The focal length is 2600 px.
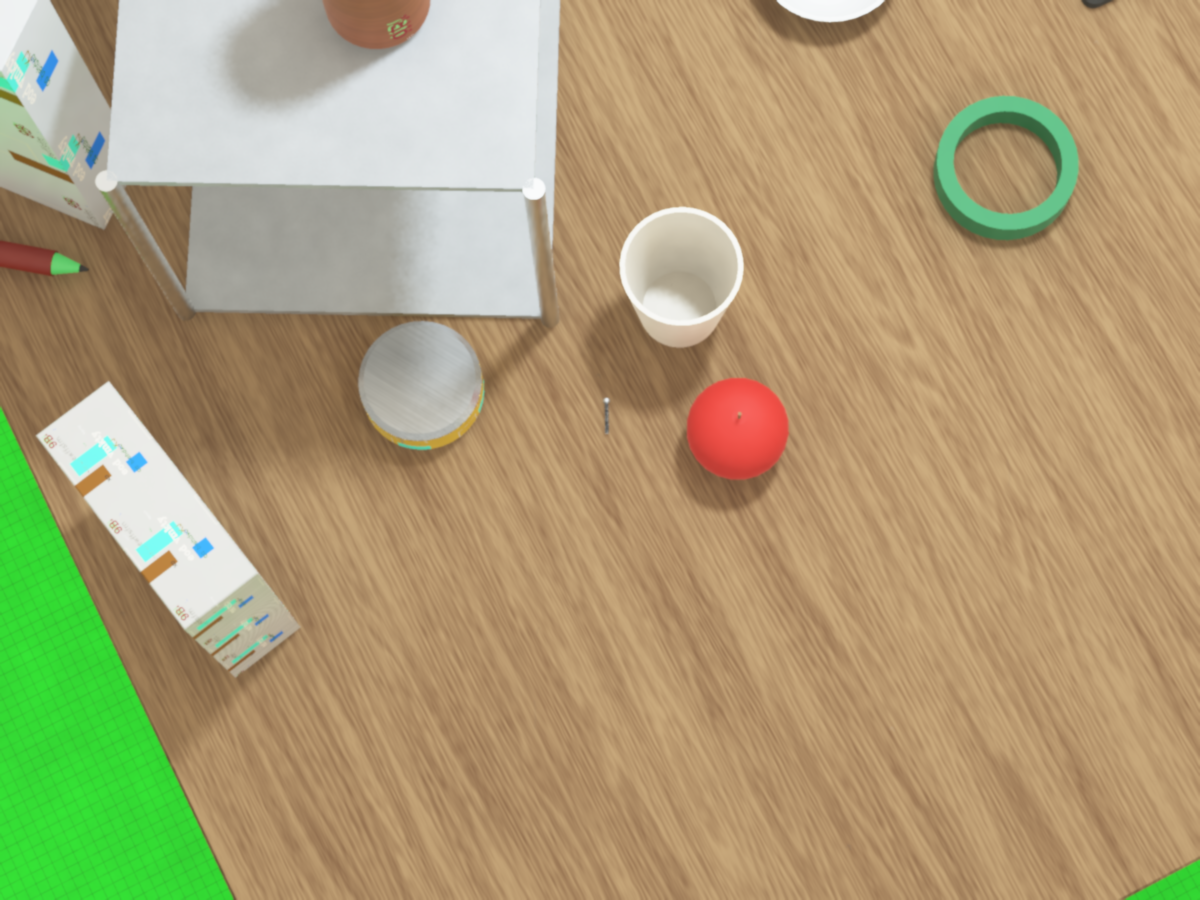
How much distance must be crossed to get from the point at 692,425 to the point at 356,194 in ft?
0.982

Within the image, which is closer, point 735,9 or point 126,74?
point 126,74

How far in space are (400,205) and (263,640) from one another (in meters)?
0.329

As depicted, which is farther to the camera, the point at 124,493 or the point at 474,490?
the point at 474,490

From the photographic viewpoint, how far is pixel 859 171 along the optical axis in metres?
1.848

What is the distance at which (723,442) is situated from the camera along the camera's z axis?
1743mm

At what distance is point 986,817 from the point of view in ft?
5.717

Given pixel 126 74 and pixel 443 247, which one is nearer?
pixel 126 74

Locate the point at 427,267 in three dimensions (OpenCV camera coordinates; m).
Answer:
(-0.121, -0.128, 1.830)

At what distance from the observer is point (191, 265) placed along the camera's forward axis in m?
1.833

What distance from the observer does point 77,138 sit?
1.721m

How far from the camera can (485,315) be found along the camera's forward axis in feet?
5.981

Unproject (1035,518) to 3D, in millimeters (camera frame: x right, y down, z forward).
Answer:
(300, 47, 1789)

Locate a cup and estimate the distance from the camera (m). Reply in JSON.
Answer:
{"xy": [681, 274], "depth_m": 1.829}

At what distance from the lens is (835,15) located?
6.090 ft

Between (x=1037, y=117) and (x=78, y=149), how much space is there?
66.3 centimetres

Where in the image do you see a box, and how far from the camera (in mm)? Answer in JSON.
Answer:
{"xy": [167, 530], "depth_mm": 1588}

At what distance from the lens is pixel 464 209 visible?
1839 millimetres

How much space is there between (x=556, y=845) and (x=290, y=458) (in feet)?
1.068
